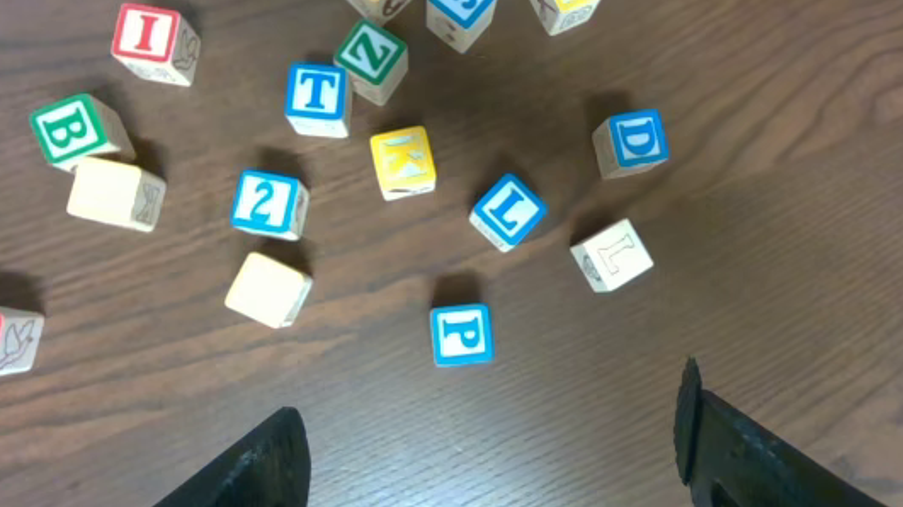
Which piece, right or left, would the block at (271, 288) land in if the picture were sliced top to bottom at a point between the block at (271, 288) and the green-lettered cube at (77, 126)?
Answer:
Right
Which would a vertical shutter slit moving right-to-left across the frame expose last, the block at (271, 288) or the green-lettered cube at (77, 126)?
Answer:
The green-lettered cube
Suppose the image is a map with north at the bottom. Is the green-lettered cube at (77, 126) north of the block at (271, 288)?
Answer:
No
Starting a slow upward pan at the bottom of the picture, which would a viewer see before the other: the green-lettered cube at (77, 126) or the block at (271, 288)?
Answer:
The block
